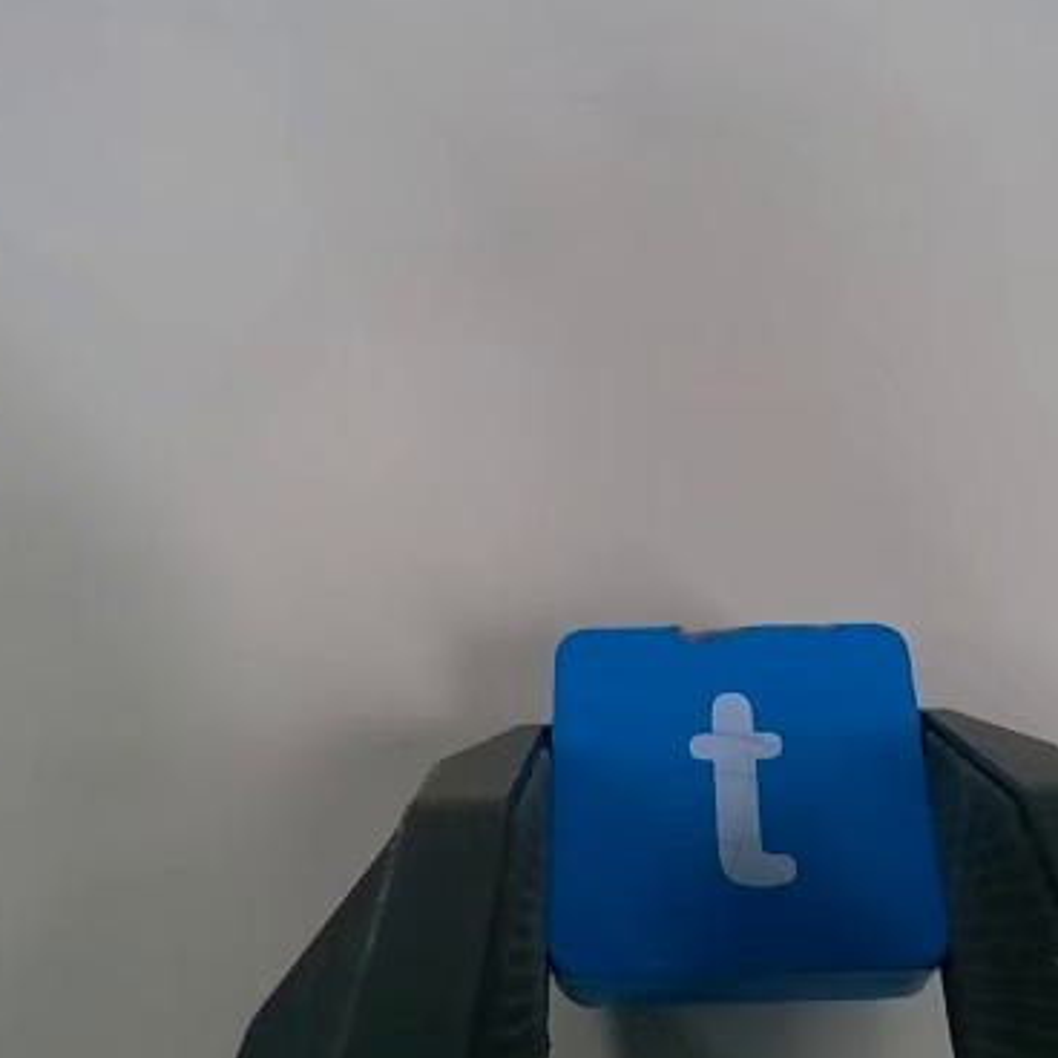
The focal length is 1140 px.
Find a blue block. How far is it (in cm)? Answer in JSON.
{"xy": [740, 783], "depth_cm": 9.3}
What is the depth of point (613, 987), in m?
0.09
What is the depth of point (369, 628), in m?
0.12
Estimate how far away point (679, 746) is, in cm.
9.5
